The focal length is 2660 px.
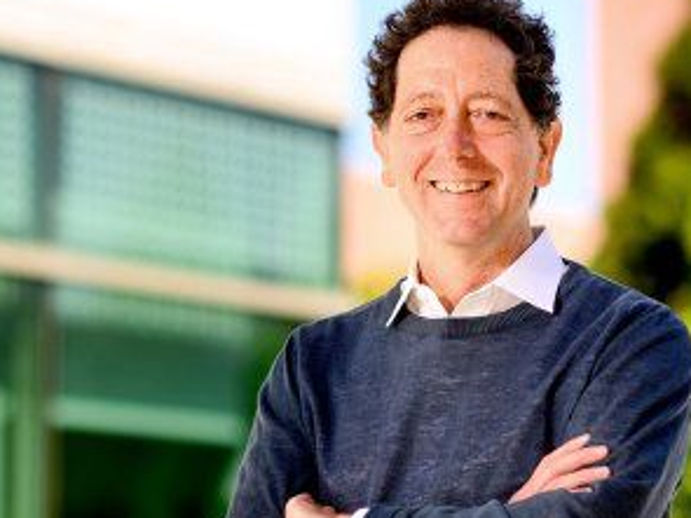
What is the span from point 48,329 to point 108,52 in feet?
4.22

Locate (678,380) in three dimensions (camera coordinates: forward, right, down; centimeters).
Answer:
(282, 35, 13)

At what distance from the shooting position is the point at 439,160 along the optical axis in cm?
283

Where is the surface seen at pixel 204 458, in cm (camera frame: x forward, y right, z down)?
(1205, -64, 90)

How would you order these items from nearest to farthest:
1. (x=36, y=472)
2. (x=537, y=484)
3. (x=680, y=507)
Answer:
(x=537, y=484) < (x=36, y=472) < (x=680, y=507)

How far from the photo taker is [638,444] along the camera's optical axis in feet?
9.08

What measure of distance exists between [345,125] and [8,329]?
94.5 inches

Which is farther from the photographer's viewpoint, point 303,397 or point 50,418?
point 50,418

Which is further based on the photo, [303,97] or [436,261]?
[303,97]

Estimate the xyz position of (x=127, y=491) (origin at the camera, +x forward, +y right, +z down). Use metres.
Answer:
(11.58, -0.95, 1.01)

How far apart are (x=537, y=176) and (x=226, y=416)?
9.33m

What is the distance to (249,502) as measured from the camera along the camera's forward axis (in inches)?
122

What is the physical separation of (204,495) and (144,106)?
69.5 inches

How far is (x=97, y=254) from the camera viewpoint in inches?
457

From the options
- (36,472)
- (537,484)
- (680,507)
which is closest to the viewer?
(537,484)

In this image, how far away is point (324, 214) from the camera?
12.7 meters

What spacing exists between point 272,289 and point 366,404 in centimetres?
940

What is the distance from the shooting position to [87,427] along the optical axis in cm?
1150

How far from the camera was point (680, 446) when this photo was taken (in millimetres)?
2818

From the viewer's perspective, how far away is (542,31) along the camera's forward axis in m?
2.90

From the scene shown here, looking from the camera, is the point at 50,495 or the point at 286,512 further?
the point at 50,495

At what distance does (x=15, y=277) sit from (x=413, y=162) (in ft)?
28.0

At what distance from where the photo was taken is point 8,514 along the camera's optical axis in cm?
1112
